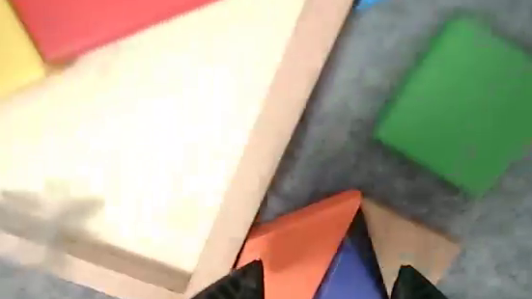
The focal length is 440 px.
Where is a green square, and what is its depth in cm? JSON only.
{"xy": [465, 114], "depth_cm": 10.9}
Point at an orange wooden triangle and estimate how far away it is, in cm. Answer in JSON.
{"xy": [295, 245], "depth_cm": 13.0}
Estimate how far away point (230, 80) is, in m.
0.114
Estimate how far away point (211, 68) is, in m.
0.113
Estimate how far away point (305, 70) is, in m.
0.106
